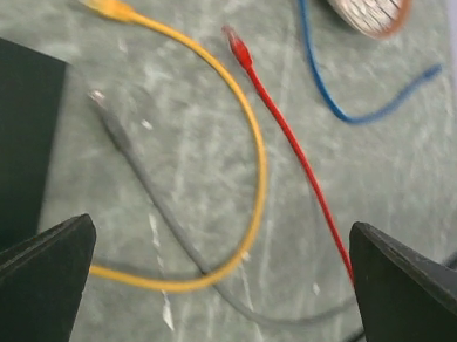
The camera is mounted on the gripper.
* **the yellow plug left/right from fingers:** left by 0.083m
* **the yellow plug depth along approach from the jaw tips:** 0.192m
